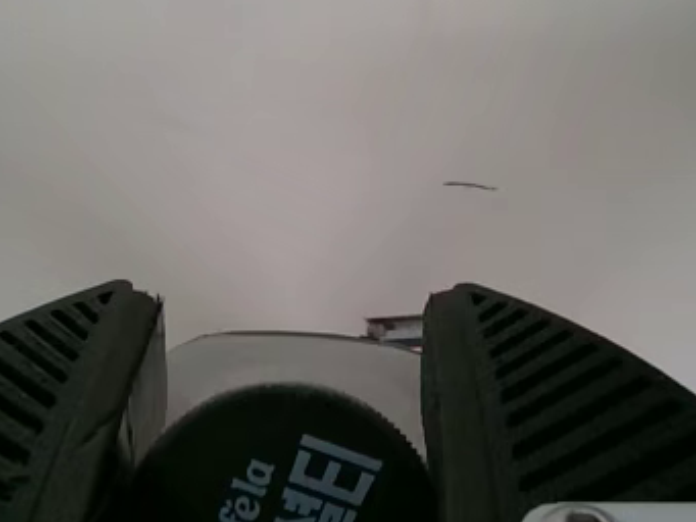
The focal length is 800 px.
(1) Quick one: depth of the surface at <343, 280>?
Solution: 34.2 cm
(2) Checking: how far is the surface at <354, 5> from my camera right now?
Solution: 36.7 cm
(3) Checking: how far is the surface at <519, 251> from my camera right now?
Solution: 35.6 cm
